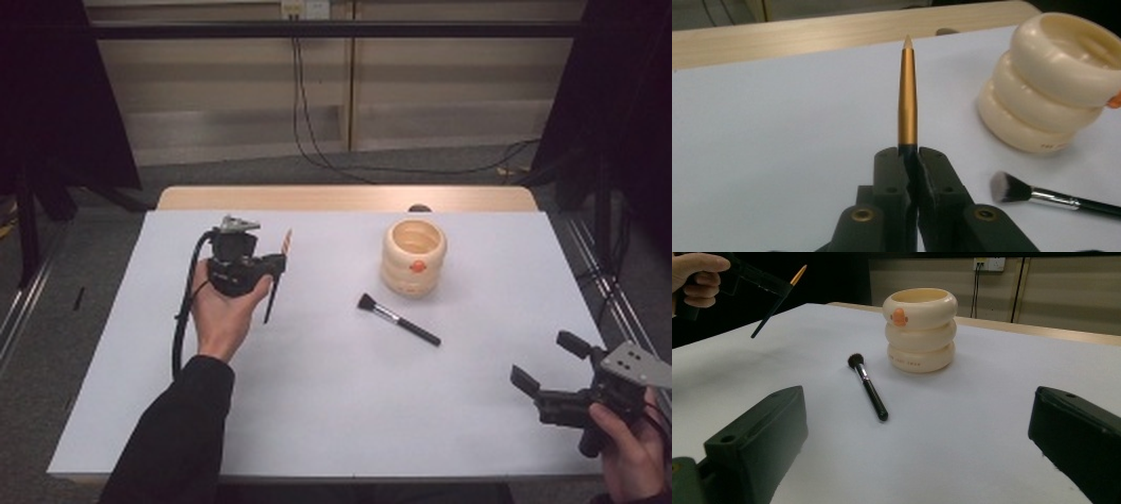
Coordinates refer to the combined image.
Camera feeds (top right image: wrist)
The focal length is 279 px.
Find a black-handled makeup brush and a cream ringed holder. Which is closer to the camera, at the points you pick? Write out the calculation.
Black-handled makeup brush: at (1058, 197), depth ≈ 23.8 cm
Cream ringed holder: at (1055, 90), depth ≈ 21.6 cm
Depths: 21.6 < 23.8
Closer to the camera: cream ringed holder
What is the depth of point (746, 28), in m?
0.346
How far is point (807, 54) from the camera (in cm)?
30.5
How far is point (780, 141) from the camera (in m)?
0.235
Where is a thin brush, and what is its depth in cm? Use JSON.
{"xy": [906, 96], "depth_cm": 8.9}
